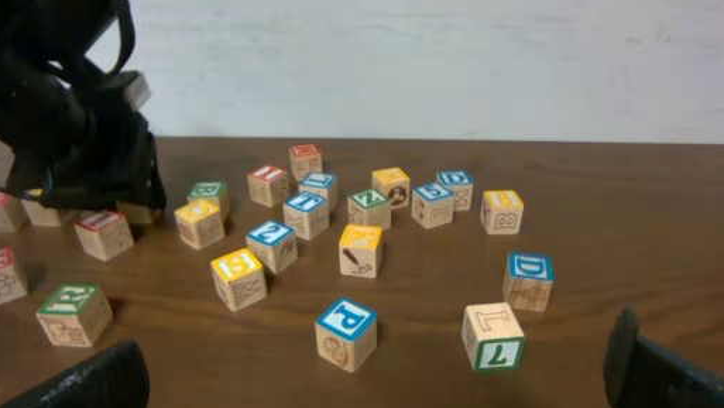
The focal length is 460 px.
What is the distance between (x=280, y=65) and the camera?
578 mm

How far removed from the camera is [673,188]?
0.49 meters

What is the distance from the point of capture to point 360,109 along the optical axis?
60.2 centimetres

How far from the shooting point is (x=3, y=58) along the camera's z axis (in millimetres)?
281

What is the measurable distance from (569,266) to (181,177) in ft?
1.37

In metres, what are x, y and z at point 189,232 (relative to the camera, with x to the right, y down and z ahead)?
(-0.150, 0.025, 0.401)

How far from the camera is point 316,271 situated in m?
0.38

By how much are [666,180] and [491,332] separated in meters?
0.37

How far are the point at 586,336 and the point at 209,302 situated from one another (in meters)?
0.28

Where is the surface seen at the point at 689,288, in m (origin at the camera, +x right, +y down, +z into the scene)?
(0.259, 0.067, 0.352)

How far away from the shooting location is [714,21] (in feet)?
1.72

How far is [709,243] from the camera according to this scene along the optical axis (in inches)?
15.87

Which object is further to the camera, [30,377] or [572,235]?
[572,235]

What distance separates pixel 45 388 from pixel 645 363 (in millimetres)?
103

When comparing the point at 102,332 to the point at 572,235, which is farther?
the point at 572,235

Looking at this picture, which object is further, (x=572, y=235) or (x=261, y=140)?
(x=261, y=140)

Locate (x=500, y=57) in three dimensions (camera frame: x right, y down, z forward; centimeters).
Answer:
(16.9, -17.9, 55.7)

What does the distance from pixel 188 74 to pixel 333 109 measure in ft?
0.62

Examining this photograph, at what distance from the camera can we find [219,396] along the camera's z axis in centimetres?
27.8

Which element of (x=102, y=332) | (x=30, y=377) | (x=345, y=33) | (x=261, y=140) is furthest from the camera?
(x=261, y=140)

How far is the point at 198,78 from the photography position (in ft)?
1.94

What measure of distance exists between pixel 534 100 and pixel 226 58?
1.284ft

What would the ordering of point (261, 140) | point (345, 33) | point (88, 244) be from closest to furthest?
point (88, 244), point (345, 33), point (261, 140)
